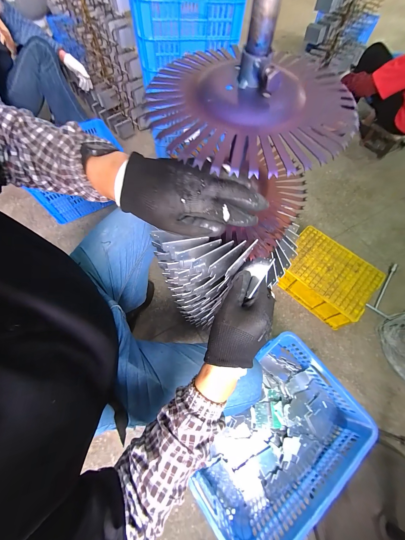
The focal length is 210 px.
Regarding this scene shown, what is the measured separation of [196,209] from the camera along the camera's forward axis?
0.824 ft

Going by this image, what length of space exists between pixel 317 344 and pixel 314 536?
54.9 cm

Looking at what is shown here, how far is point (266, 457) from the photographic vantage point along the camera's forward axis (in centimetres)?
59.2

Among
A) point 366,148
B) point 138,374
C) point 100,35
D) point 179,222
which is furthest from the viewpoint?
point 366,148

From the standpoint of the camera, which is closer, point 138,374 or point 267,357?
point 138,374

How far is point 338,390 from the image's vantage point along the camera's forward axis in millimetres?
586

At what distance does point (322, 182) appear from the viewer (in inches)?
45.74

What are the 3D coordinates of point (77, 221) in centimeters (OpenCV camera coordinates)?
(-67.0, -25.9, 110.1)

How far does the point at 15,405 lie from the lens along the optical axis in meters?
0.19

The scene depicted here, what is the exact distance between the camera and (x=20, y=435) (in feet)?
0.62

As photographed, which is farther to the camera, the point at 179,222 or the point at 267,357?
the point at 267,357

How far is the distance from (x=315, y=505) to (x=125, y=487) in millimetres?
503

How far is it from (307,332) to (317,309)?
10.7 centimetres

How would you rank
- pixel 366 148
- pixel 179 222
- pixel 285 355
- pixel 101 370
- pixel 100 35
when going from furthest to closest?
pixel 366 148 → pixel 100 35 → pixel 285 355 → pixel 101 370 → pixel 179 222

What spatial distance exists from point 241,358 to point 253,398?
0.27 meters

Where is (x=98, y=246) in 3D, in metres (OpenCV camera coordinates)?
(-0.291, -0.067, 0.578)

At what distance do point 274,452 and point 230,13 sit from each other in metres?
1.27

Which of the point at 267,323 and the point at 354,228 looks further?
the point at 354,228

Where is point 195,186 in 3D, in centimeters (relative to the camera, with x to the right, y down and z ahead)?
(-0.9, -10.0, 24.5)

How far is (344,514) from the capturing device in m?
0.58

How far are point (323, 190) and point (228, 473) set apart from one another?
131.7 centimetres

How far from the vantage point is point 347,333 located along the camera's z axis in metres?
0.85

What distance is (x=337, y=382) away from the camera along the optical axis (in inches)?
23.06
